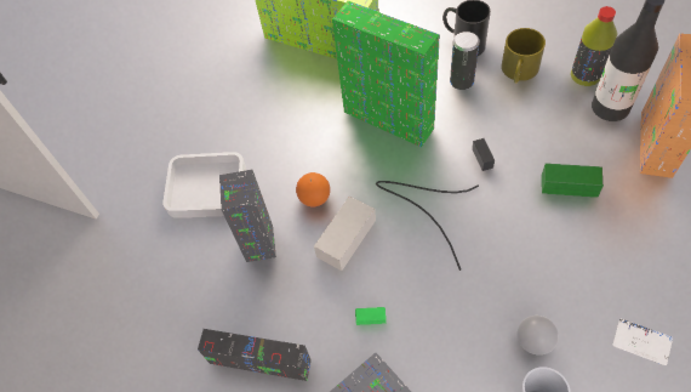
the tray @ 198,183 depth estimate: 1.44 m
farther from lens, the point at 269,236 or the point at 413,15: the point at 413,15
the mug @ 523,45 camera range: 1.52 m
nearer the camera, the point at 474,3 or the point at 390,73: the point at 390,73
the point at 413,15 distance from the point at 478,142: 0.42 m
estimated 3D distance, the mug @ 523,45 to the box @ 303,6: 0.50 m
